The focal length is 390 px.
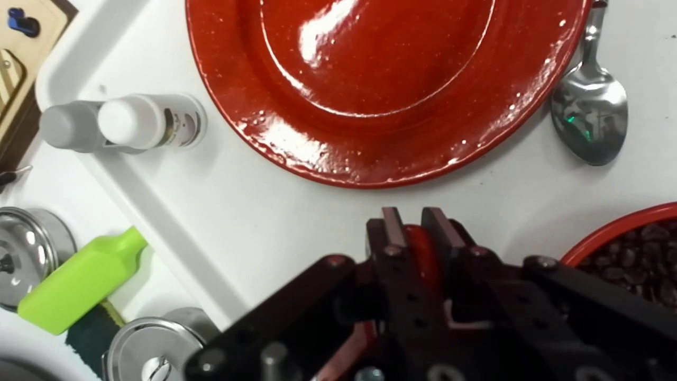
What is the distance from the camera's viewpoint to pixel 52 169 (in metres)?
0.361

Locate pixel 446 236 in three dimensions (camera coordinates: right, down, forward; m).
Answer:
(0.040, 0.017, 0.142)

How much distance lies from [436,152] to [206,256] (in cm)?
20.7

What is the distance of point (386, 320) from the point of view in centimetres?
9.8

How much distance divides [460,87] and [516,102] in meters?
0.036

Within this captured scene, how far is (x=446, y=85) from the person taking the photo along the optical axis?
253mm

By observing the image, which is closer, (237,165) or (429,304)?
(429,304)

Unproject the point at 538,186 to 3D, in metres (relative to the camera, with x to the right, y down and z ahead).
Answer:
(0.131, -0.003, 0.253)

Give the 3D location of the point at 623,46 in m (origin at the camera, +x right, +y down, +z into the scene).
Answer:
(0.169, -0.085, 0.231)

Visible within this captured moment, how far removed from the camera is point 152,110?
259 millimetres

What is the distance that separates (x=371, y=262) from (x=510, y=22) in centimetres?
18.9

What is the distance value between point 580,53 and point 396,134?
0.116 metres

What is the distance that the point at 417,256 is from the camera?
141 millimetres

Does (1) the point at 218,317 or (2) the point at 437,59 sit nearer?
(2) the point at 437,59

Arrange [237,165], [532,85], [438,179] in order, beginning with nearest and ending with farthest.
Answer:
[532,85], [438,179], [237,165]

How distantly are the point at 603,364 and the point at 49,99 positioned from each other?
39.8 cm

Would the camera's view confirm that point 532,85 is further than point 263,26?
No

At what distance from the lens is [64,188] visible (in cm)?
36.0

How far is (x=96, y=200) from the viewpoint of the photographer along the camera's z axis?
35.1 centimetres

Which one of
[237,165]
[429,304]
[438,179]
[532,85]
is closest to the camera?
[429,304]

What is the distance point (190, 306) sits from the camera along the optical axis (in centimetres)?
33.7

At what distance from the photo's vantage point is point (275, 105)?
0.908 feet

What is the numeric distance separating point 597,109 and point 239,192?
0.250m
